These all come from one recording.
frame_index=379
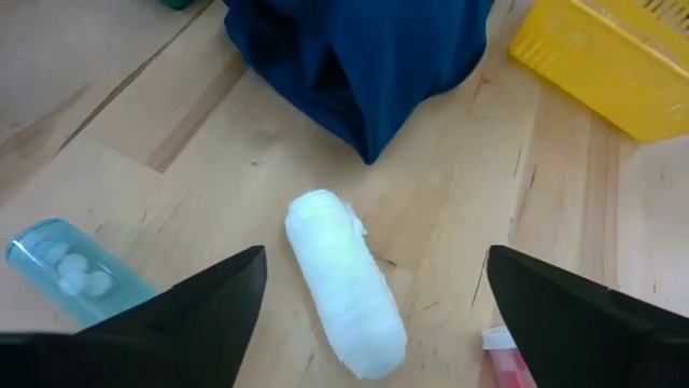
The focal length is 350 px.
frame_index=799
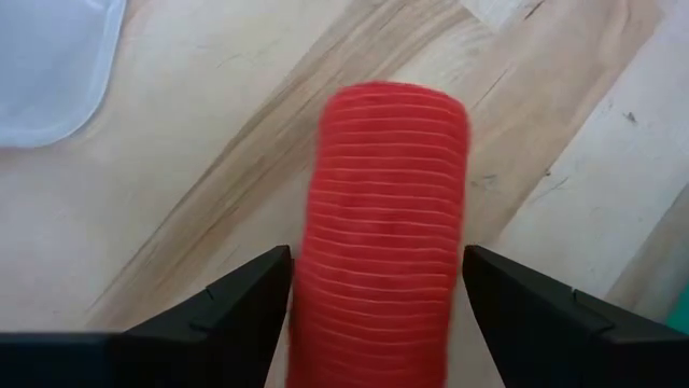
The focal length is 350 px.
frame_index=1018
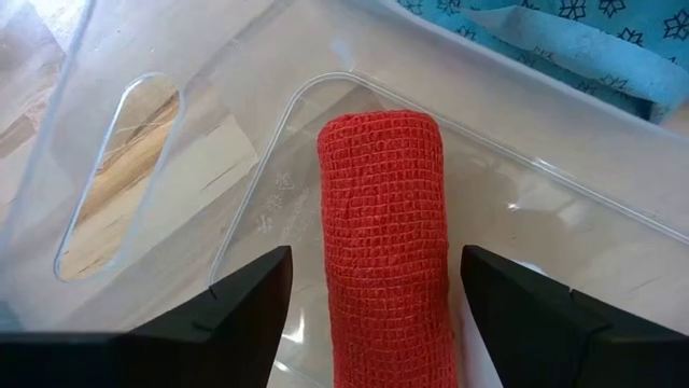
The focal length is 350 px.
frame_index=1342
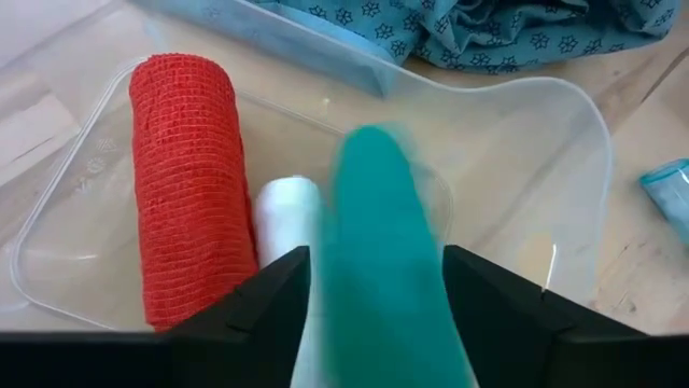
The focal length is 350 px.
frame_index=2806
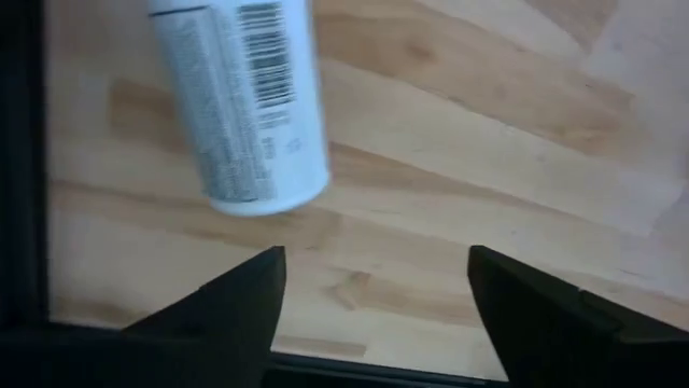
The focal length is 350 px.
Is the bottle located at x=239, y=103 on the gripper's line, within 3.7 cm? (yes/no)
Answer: No
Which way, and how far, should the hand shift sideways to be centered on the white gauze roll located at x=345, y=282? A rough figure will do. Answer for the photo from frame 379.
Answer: Left: 1 cm
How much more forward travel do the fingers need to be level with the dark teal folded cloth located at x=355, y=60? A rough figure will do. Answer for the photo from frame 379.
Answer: ~7 cm
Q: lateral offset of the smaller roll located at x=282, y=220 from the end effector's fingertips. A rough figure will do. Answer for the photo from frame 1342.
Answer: Left: 3 cm
